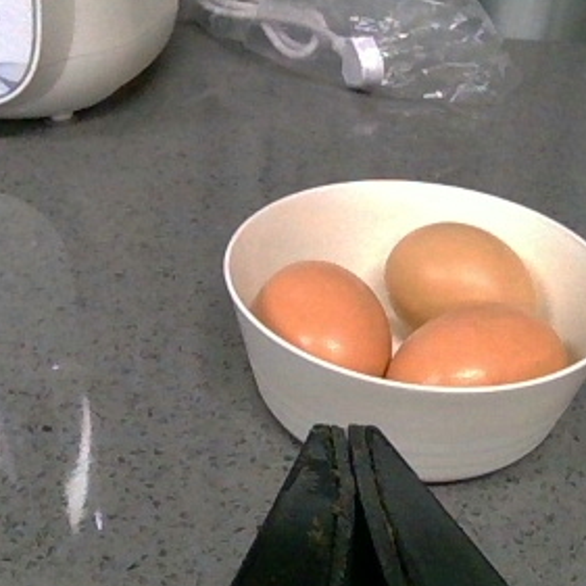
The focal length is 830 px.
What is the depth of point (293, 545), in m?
0.077
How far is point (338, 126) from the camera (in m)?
0.475
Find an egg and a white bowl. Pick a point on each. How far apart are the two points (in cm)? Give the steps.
Egg: at (476, 345), depth ≈ 22.9 cm
White bowl: at (453, 434), depth ≈ 21.6 cm
Difference in the image plane ≈ 2.4 cm
Depth difference = 22.9 - 21.6 = 1.3 cm
Distance = sqrt(difference in the image plane^2 + depth difference^2) = sqrt(2.4^2 + 1.3^2) = 2.7 cm
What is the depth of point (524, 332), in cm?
23.4
